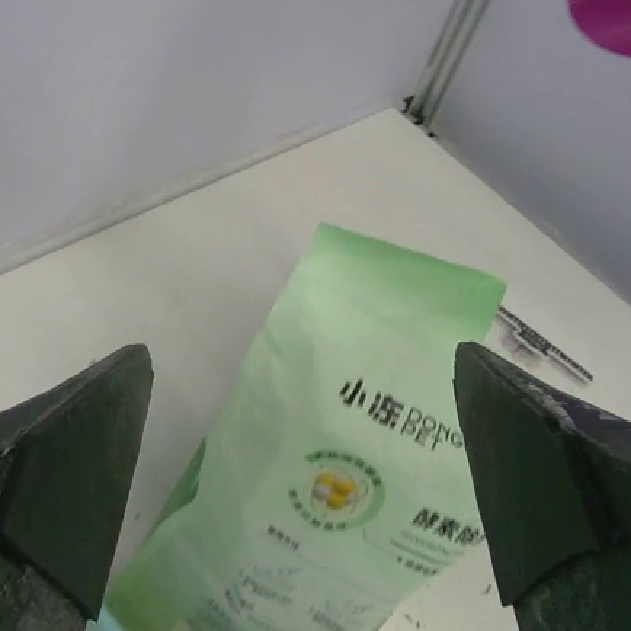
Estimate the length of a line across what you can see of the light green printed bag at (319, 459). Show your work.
True span: about 14.2 cm
Edges: (227, 406), (470, 546)
Span in the image = sqrt((470 - 227)^2 + (546 - 406)^2) = 280 px
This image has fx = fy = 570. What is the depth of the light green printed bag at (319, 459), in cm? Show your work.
Depth = focal length * true span / span in the image = 570 * 14.2 / 280 = 28.9 cm
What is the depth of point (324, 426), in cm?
26.7
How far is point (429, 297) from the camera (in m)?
0.279
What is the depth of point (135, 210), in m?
0.600
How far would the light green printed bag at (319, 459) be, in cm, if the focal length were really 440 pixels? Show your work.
Depth = focal length * true span / span in the image = 440 * 14.2 / 280 = 22.3 cm
